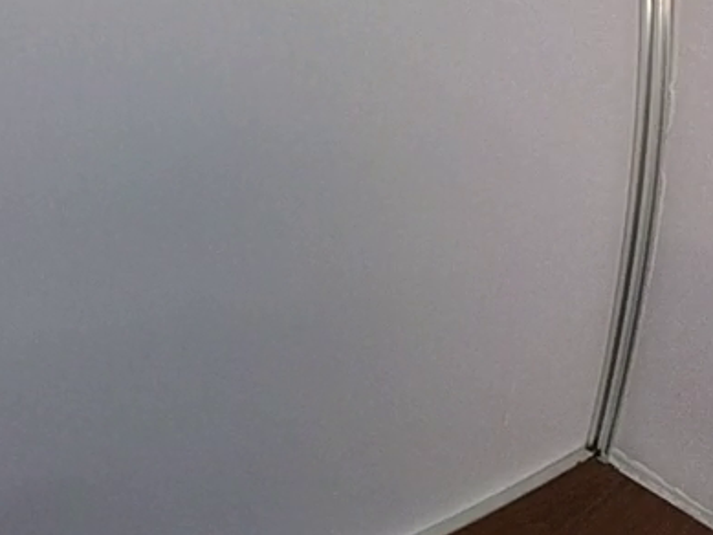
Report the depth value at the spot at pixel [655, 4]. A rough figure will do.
660 mm
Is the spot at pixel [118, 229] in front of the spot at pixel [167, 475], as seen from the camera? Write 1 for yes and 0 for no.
1
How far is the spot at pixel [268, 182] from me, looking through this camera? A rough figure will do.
466 mm
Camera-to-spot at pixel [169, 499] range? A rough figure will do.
488 mm
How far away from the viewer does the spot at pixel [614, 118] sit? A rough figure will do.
685 mm
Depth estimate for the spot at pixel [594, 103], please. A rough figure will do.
659 mm
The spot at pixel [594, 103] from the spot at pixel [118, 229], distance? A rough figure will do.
530 mm
